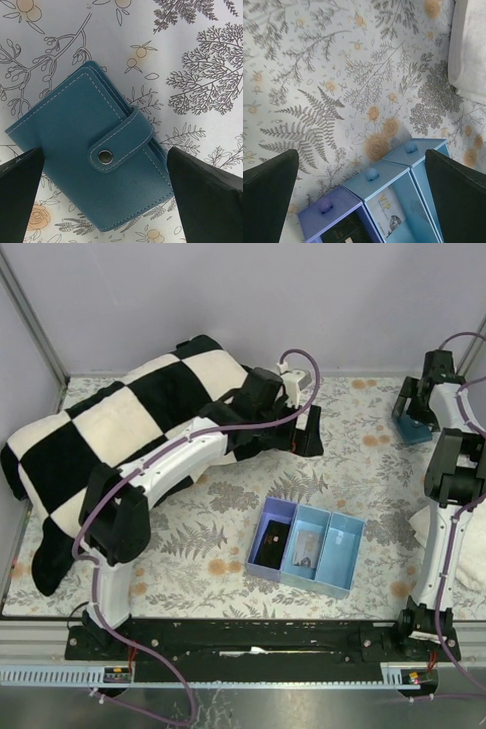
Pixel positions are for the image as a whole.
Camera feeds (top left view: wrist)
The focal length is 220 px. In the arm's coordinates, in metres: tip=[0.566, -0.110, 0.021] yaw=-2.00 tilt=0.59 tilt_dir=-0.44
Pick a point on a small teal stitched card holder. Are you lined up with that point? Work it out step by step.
Small teal stitched card holder: at (81, 127)
Where the gripper would land: (104, 150)
Gap right in the picture ≈ -0.013 m
Gap up in the picture ≈ 0.019 m
Picture right, in the arm's axes = (cos(yaw), sin(yaw)) = (cos(-2.00), sin(-2.00)) = (-0.416, -0.909)
Picture up, in the arm's axes = (-sin(yaw), cos(yaw)) = (0.909, -0.416)
Move = gap right × picture right + gap up × picture up = -0.013 × (-0.416, -0.909) + 0.019 × (0.909, -0.416) = (0.023, 0.004) m
New position = tip + move = (0.566, -0.110) + (0.023, 0.004) = (0.589, -0.106) m
Length of the move = √(0.023² + 0.004²) = 0.023 m
Lined up (within 0.02 m)? 0.023 ≥ 0.02, so no
